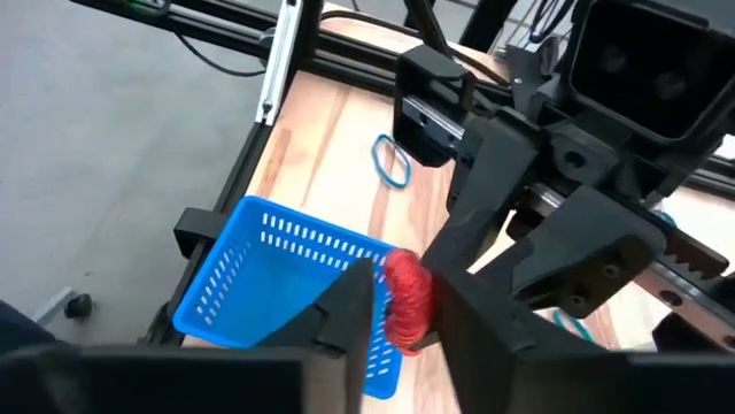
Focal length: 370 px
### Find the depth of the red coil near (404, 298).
10.0cm or so.

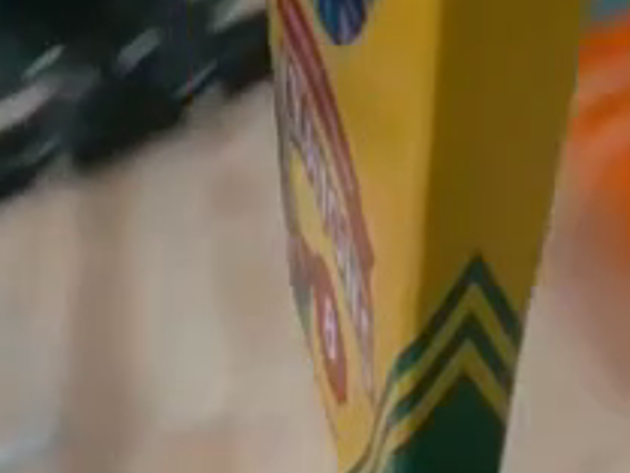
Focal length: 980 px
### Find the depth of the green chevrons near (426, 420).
8.1cm or so.

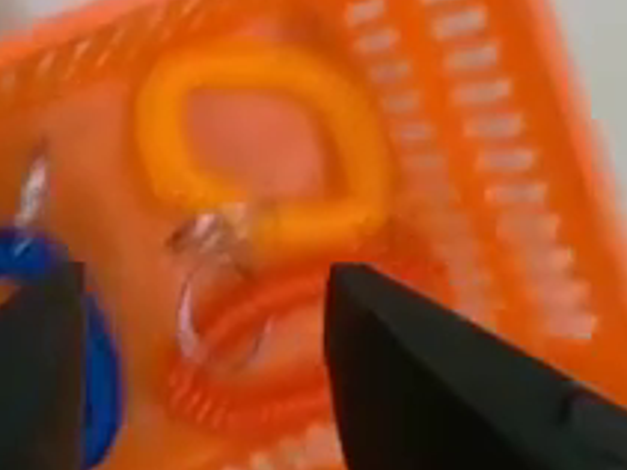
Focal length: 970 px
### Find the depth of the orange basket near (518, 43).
17.9cm or so.

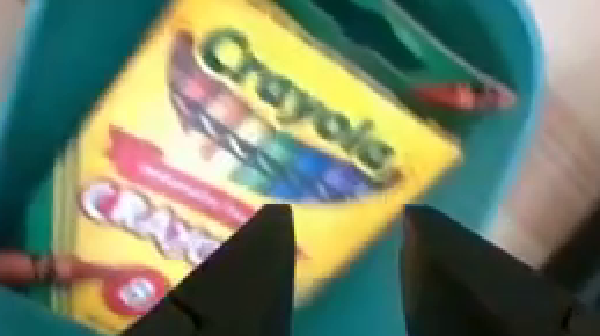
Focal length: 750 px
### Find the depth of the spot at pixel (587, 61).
24.0cm or so.

